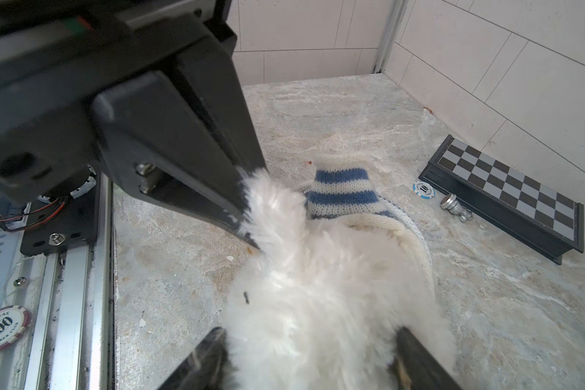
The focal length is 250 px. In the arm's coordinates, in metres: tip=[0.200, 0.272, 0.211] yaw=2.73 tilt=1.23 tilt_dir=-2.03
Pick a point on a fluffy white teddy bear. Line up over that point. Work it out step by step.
Fluffy white teddy bear: at (329, 288)
Spot straight below the gripper: (300, 342)
Error right in the picture ≈ 0.007 m
Error up in the picture ≈ 0.011 m
Picture right, in the arm's axes = (cos(yaw), sin(yaw)) = (cos(2.73), sin(2.73)) = (-0.916, 0.400)
Picture up, in the arm's axes = (-sin(yaw), cos(yaw)) = (-0.400, -0.916)
Move = error right × picture right + error up × picture up = 0.007 × (-0.916, 0.400) + 0.011 × (-0.400, -0.916) = (-0.011, -0.007) m
Goal = tip + move = (0.200, 0.272) + (-0.011, -0.007) = (0.189, 0.265) m
Length of the move = √((-0.011)² + (-0.007)²) = 0.013 m
Lined up already (within 0.02 m)? 0.013 < 0.02, so yes
